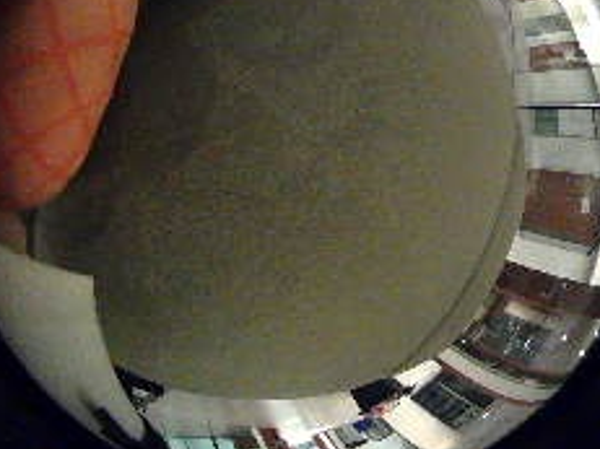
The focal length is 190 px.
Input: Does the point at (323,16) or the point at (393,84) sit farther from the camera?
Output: The point at (393,84)
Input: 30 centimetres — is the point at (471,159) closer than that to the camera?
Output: Yes
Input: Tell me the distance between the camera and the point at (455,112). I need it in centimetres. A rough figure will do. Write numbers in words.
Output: Fourteen centimetres
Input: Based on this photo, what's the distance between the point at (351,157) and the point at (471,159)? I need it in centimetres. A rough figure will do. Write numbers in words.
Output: Eighteen centimetres
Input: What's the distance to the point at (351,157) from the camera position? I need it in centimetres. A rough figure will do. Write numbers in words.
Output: Eleven centimetres
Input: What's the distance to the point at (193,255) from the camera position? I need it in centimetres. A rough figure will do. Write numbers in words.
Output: Ten centimetres
